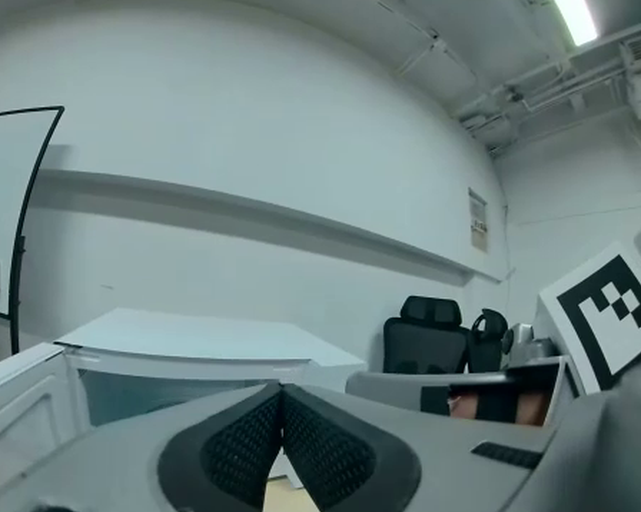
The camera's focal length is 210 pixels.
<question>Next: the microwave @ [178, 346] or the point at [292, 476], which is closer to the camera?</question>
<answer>The microwave @ [178, 346].</answer>
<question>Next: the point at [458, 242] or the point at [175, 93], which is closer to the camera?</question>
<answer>The point at [175, 93].</answer>
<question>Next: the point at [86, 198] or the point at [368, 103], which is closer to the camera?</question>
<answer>The point at [86, 198].</answer>
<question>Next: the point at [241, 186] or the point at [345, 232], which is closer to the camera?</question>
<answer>The point at [241, 186].</answer>
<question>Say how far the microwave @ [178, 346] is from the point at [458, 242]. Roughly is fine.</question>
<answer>76 in.</answer>
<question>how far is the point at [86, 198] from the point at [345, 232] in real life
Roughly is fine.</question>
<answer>54 in.</answer>
